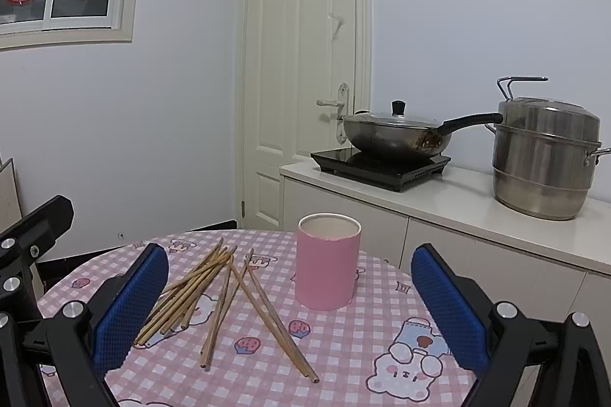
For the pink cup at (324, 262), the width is 0.08 meters.
